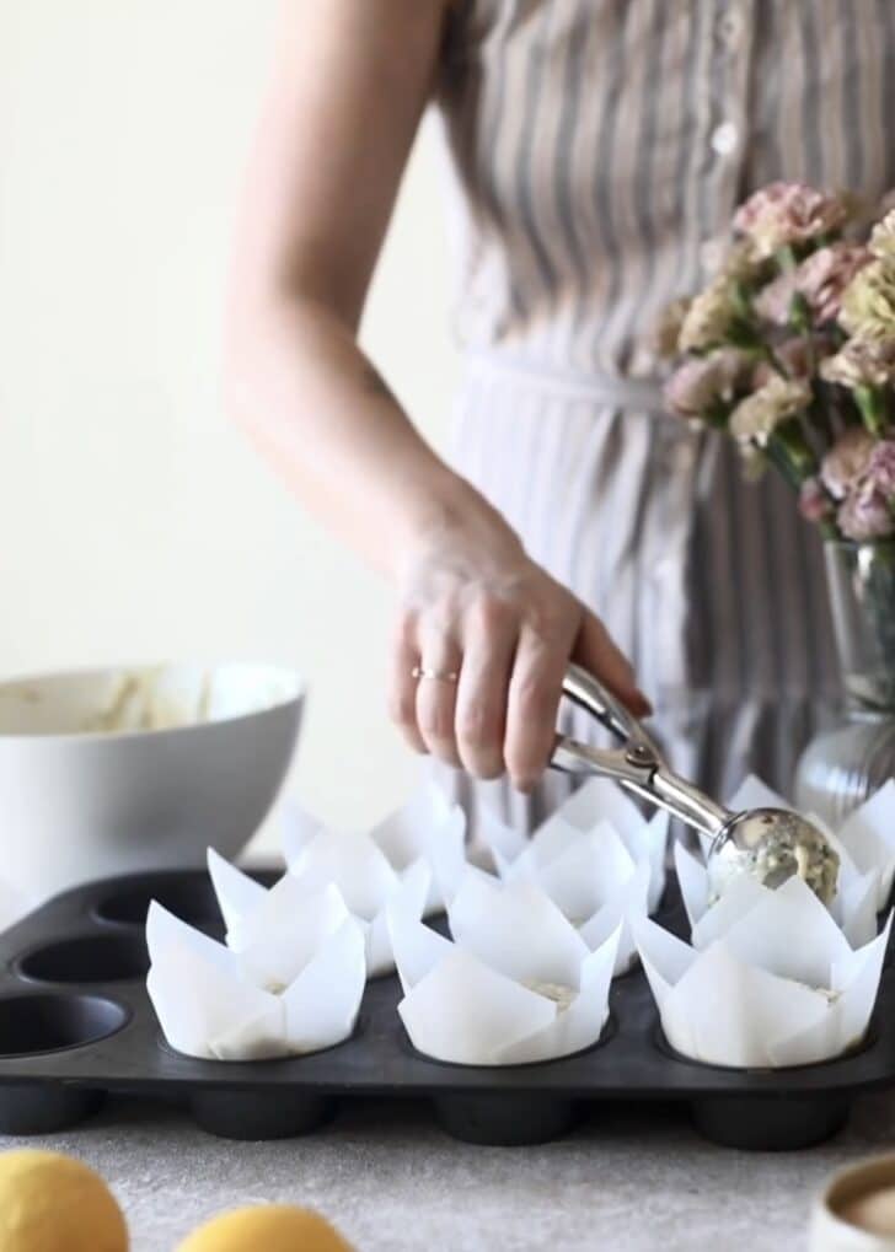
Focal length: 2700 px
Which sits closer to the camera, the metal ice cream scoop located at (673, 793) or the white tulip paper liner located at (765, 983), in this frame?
the white tulip paper liner
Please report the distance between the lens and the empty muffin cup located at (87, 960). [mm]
1152 mm
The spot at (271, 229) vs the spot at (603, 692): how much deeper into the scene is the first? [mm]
223 mm
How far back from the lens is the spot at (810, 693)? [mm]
1490 mm
